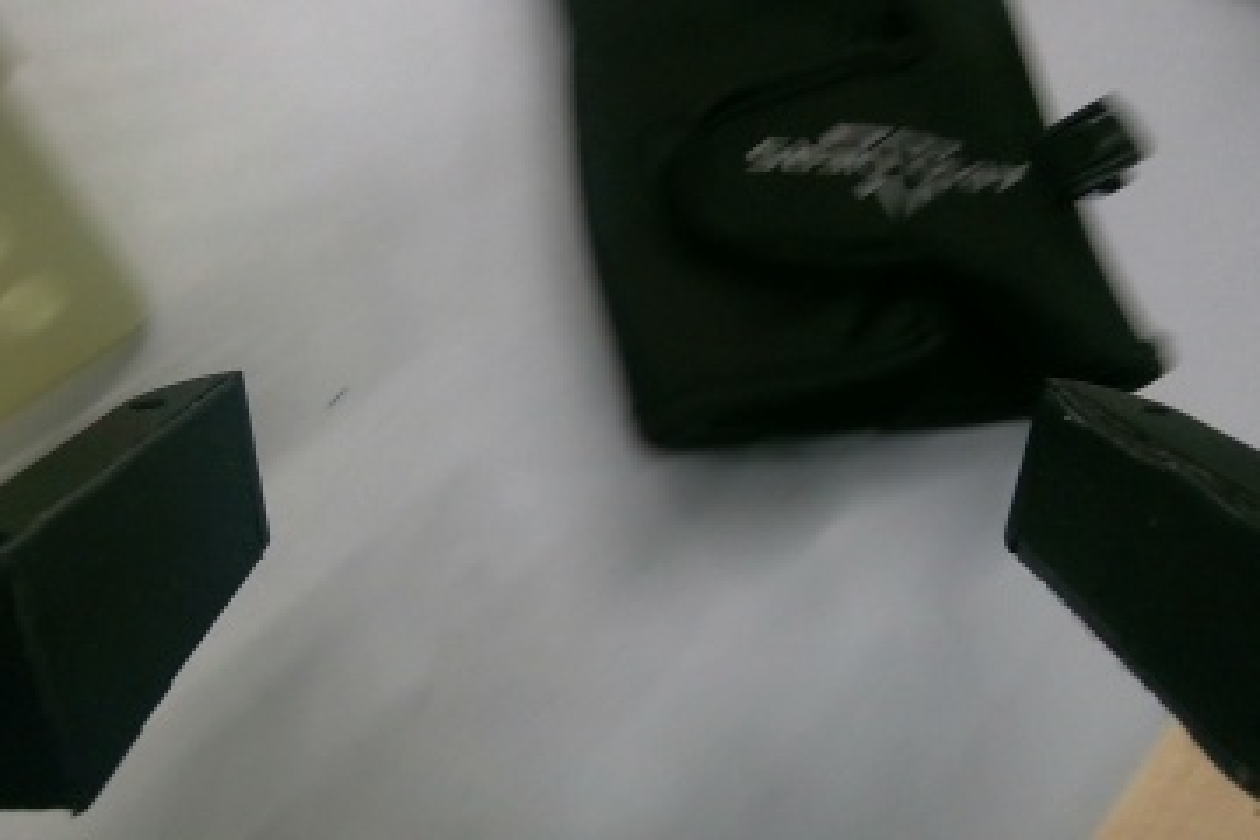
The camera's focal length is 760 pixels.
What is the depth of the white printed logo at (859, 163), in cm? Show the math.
Physical size ~ 4.1 cm
Edges: (761, 141), (979, 191)
Size in the image = sqrt((979 - 761)**2 + (191 - 141)**2) = 224 px
Distance from the camera = focal length * physical size / size in the image = 760 * 4.1 / 224 = 13.9 cm
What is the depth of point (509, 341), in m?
0.145
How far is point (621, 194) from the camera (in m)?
0.149
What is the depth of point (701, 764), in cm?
11.9
